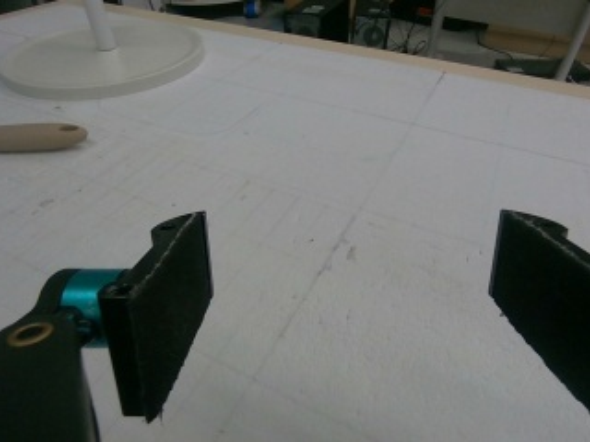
**The surface at [450, 407] or the surface at [47, 46], farther from camera?**
the surface at [47, 46]

**What distance separates the surface at [347, 336] from the camera (centimeters)?**
18.8 centimeters

**Could you estimate how far the surface at [139, 43] is from the camera (centimeters)?**
46.2 centimeters

**Who's farther from the camera here, the surface at [281, 205] or the surface at [165, 367]?**
the surface at [281, 205]

**More than 11 centimeters between the camera and the surface at [188, 326]? (Y/N)**
N

